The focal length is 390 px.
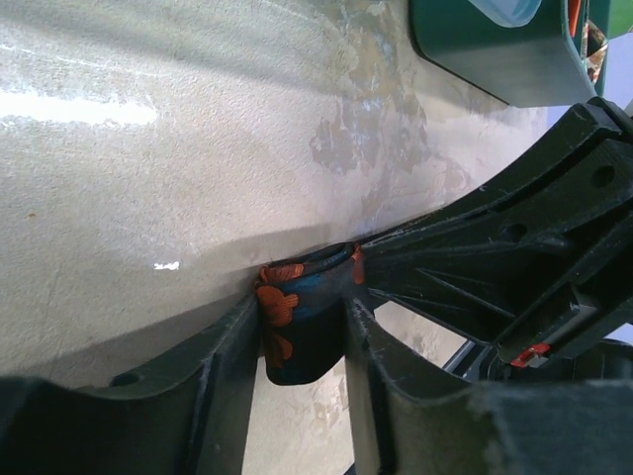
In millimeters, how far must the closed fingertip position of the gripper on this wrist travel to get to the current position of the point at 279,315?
12

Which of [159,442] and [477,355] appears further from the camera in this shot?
[477,355]

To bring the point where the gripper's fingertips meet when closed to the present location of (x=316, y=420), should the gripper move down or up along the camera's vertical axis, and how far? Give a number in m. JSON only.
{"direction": "down", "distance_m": 0.068}

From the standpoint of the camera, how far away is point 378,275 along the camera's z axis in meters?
0.18

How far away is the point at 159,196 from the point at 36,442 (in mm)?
96

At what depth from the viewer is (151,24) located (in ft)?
0.38

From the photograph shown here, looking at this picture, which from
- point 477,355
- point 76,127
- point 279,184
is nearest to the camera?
point 76,127

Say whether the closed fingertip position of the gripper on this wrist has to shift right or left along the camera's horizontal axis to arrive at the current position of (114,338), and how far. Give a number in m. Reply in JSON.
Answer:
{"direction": "left", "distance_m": 0.054}

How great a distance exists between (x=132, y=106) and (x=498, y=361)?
0.45 metres

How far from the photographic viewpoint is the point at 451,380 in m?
0.07

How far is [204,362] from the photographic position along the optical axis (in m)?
0.08

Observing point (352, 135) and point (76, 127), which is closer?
point (76, 127)

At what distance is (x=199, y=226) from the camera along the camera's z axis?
0.13 metres

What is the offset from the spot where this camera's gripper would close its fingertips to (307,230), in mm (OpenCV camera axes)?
(1, -29, 30)

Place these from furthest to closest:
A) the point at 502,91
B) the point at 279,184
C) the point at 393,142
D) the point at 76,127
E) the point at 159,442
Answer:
the point at 502,91
the point at 393,142
the point at 279,184
the point at 76,127
the point at 159,442

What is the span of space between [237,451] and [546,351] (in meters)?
0.14

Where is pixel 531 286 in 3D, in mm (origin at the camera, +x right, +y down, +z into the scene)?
(87, 19, 160)

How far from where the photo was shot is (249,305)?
128mm

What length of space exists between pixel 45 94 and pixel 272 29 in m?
0.09

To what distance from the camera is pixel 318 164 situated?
0.594 ft

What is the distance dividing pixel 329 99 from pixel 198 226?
92mm

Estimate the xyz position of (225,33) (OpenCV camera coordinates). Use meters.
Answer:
(-0.035, -0.073, 0.135)

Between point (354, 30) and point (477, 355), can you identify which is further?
point (477, 355)

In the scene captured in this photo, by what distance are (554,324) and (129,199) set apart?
0.16 metres

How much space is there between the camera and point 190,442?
6.6 cm

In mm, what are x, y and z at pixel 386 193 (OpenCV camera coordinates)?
(38, -29, 233)

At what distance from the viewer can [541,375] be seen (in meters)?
0.42
